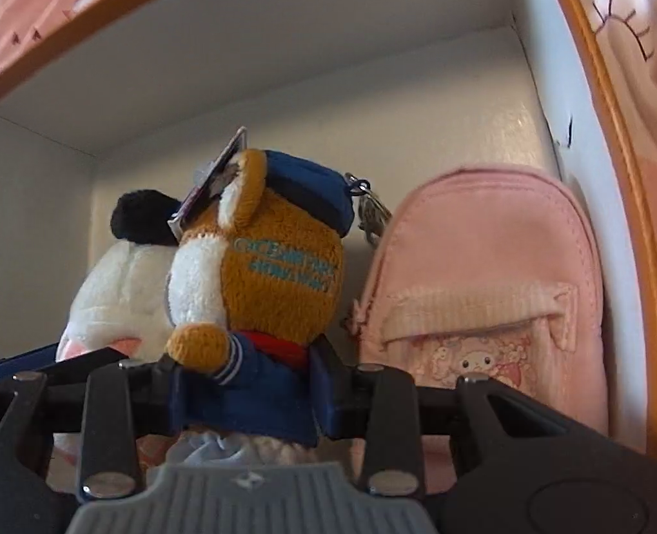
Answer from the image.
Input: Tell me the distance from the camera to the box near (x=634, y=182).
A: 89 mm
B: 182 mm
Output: A
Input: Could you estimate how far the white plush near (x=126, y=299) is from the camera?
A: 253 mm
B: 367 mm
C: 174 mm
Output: C
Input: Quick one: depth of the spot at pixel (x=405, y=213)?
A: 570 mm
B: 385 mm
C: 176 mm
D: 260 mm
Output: C
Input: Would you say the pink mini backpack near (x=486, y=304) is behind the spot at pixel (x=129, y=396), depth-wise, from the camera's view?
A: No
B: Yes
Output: B
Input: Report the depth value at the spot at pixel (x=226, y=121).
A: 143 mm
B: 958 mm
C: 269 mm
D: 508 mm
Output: C
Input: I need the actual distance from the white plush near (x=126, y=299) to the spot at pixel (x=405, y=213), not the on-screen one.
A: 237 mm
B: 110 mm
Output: B
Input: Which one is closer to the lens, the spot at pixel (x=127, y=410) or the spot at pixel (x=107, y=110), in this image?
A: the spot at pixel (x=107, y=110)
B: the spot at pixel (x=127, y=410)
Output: B
